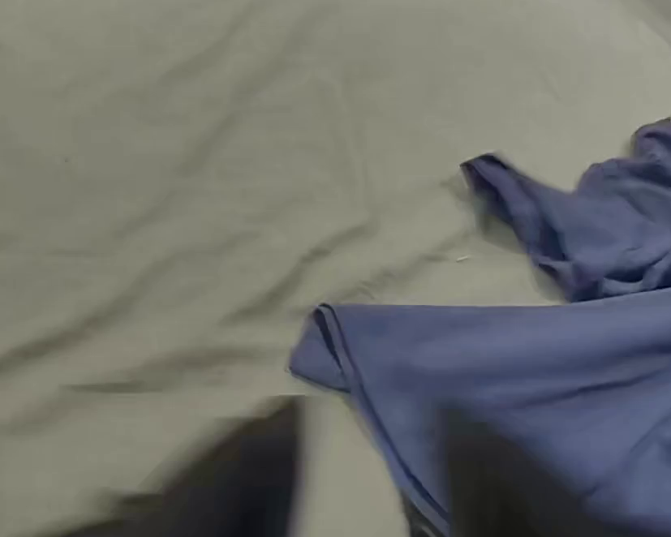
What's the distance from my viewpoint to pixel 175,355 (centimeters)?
21.6

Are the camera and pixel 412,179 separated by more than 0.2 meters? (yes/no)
Yes.

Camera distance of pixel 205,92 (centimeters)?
32.9

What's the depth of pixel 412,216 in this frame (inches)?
11.2

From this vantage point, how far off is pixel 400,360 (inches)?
8.7

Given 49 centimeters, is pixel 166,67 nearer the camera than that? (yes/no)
Yes.

